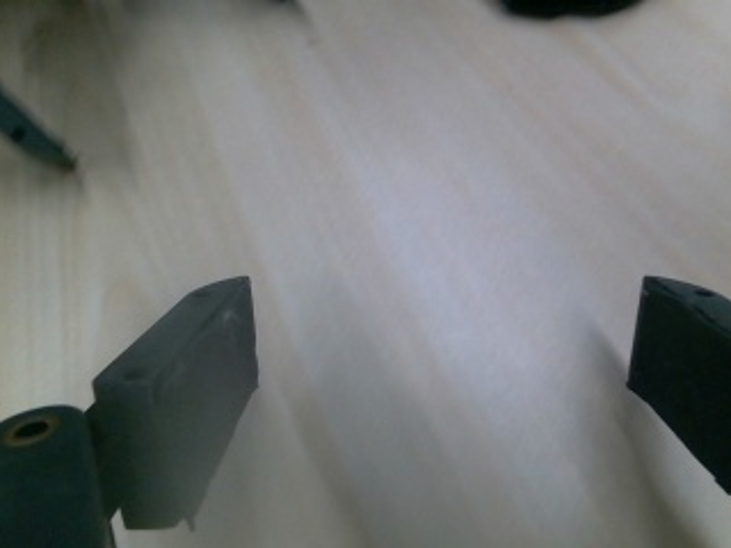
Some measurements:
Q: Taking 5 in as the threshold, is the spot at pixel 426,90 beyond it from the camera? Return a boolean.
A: true
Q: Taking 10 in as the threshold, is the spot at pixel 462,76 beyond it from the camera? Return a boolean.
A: false
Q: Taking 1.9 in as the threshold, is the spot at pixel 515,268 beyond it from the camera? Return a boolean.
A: true
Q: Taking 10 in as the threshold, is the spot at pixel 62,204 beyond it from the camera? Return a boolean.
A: false
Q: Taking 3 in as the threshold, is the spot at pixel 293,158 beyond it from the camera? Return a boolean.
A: true
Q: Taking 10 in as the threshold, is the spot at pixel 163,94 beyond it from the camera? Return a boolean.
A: false
